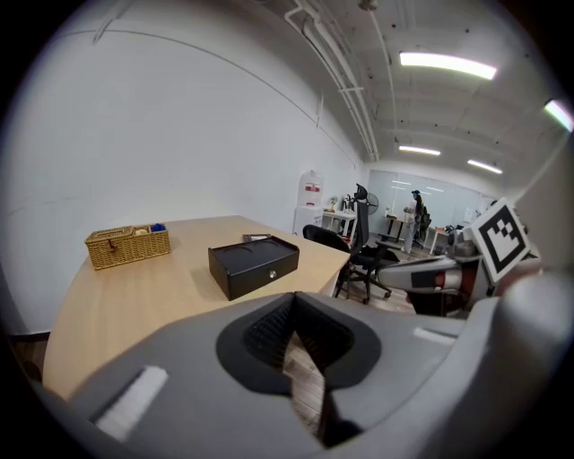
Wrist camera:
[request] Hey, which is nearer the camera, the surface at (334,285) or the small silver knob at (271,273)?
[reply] The small silver knob at (271,273)
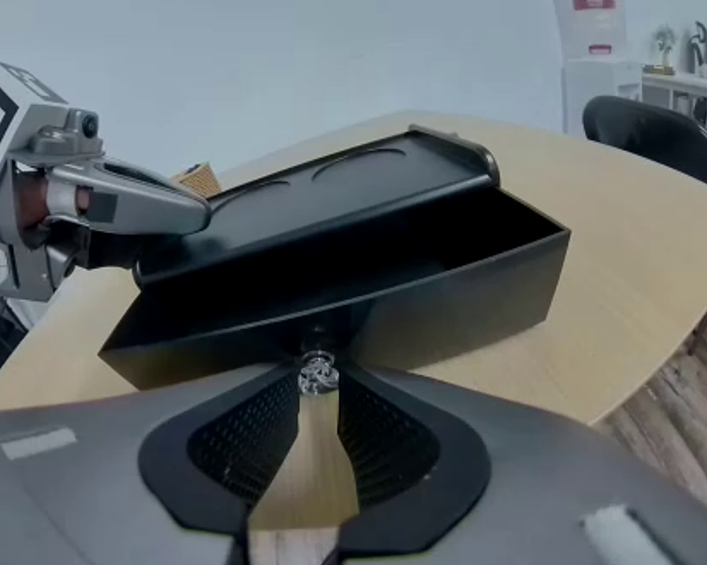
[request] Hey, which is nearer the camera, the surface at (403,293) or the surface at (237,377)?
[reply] The surface at (237,377)
